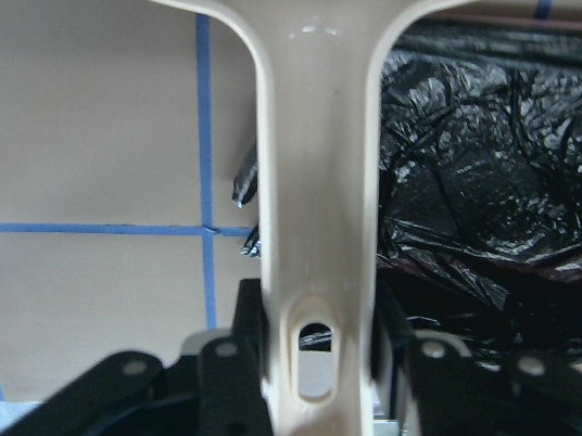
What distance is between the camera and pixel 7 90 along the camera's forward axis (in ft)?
1.176

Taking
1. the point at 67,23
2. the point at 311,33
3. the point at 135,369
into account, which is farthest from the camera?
the point at 67,23

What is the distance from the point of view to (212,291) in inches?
18.05

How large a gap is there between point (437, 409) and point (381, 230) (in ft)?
1.086

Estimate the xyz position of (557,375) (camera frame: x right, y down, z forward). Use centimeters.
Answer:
(5.4, 3.2, 10.4)

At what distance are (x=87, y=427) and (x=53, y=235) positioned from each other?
0.377m

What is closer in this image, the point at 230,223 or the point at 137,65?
the point at 137,65

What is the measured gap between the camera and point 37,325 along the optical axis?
472 mm

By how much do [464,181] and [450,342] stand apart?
0.308 meters

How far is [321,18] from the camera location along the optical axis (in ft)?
0.426

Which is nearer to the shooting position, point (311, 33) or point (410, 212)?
point (311, 33)

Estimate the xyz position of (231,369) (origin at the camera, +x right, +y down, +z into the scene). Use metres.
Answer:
(-0.012, 0.030, 0.102)

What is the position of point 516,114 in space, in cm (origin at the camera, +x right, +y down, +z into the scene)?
(16.6, -7.6, 37.2)

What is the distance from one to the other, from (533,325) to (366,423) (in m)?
0.370

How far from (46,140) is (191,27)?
0.144m

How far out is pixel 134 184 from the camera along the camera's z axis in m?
0.401

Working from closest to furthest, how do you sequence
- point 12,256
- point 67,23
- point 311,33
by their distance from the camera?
point 311,33, point 67,23, point 12,256

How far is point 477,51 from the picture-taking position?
1.145 ft

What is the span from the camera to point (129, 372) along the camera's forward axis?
0.100m

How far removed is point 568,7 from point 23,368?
1.860 ft

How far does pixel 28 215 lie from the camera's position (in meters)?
0.411

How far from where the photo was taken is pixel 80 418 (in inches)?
3.44

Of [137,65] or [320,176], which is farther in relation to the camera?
[137,65]
